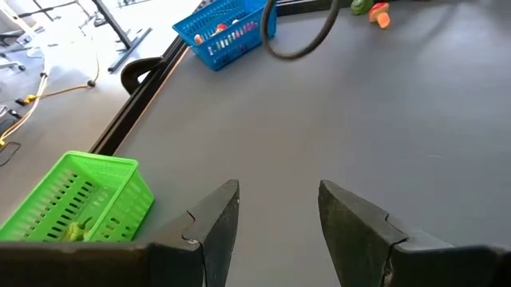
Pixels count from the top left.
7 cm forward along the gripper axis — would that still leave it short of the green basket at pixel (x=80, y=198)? Yes
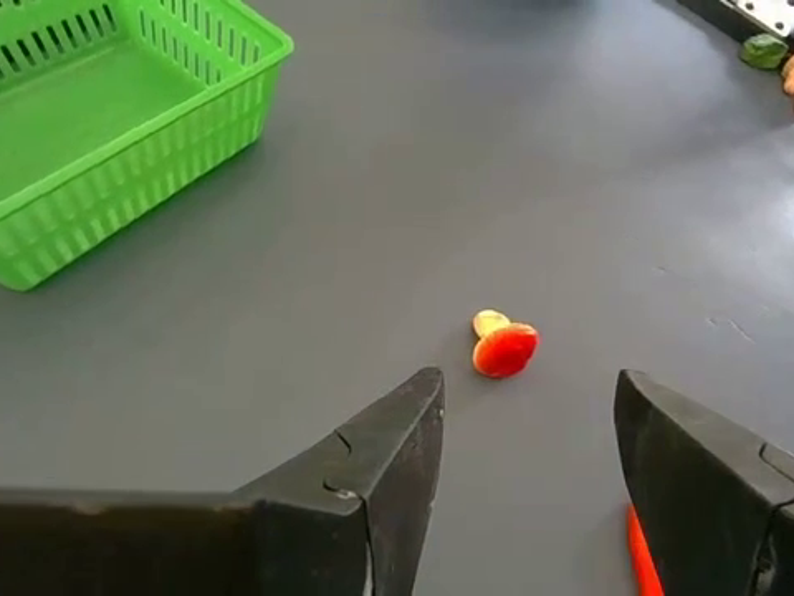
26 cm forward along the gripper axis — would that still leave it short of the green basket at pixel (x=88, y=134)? No
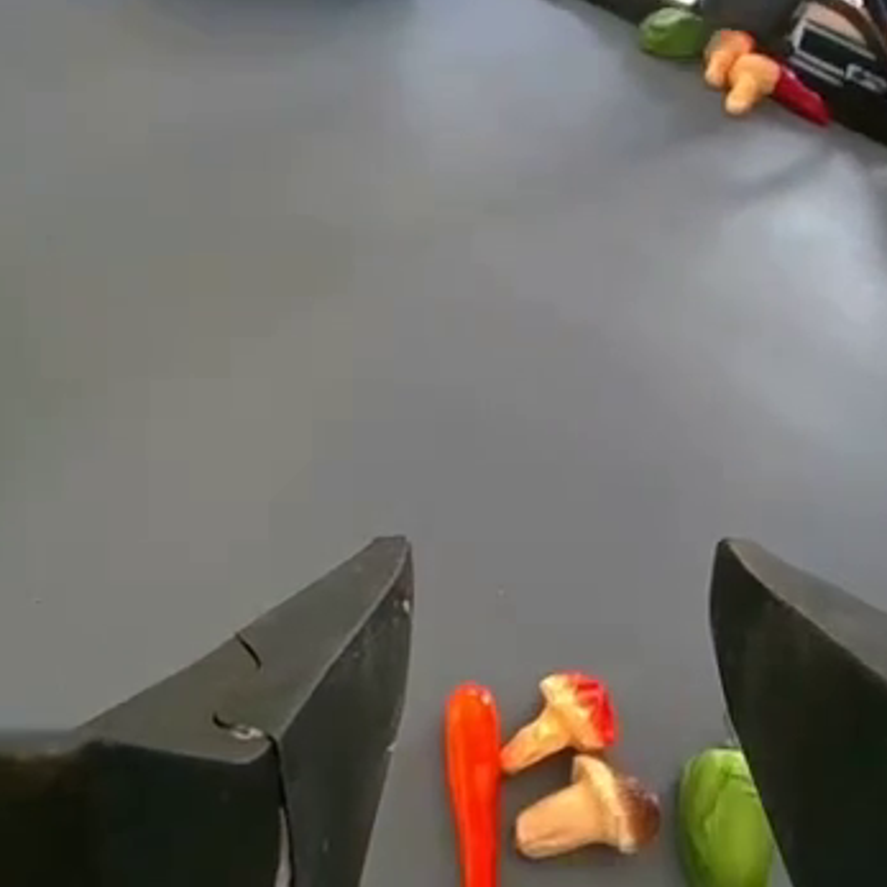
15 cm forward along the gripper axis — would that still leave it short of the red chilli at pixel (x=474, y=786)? No
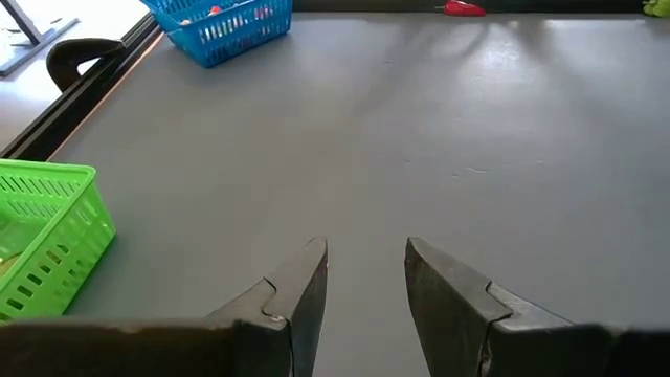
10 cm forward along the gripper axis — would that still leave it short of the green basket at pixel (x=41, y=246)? No
